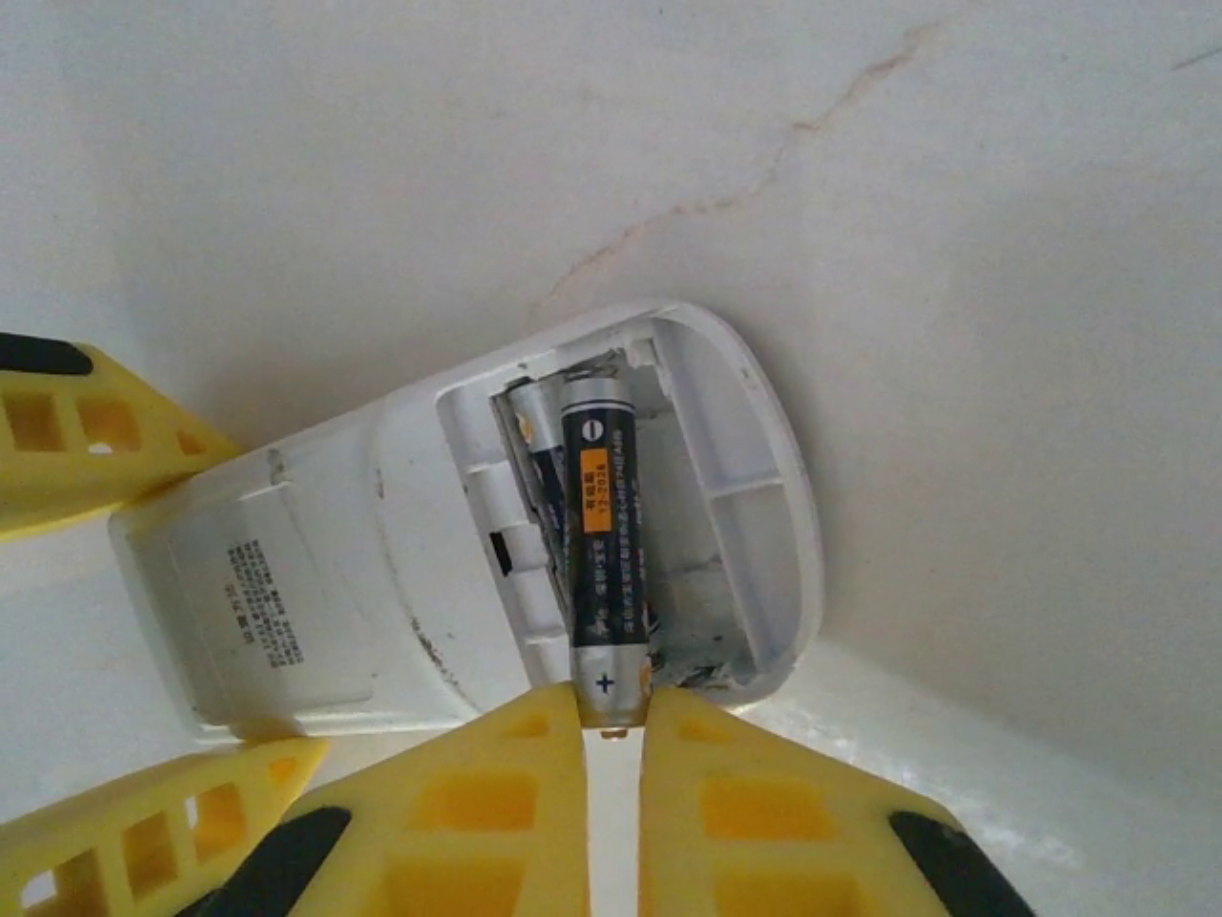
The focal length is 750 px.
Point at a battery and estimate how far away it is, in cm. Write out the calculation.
Location: (613, 669)
Endpoints: (596, 374), (614, 729)
Size in the image = sqrt((614 - 596)^2 + (729 - 374)^2) = 355 px
Real size: about 4.5 cm
Depth = focal length * real size / size in the image = 750 * 4.5 / 355 = 9.5 cm
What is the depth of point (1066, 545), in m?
0.09
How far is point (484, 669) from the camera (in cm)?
11.1
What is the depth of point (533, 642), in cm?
10.8
